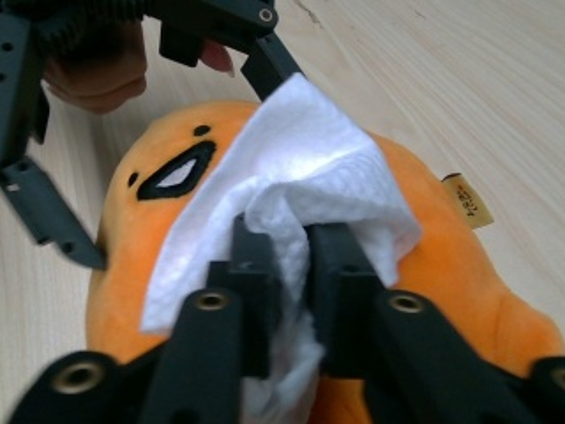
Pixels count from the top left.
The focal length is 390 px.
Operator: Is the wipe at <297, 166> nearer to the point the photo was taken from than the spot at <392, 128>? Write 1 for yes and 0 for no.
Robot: 1
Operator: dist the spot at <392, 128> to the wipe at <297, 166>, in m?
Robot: 0.173 metres.
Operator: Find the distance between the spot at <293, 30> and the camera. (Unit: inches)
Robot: 12.2 inches.
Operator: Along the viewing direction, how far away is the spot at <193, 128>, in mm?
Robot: 118 millimetres.
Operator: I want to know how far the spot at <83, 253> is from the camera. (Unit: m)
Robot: 0.111 metres.
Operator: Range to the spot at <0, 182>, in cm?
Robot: 10.7 centimetres.
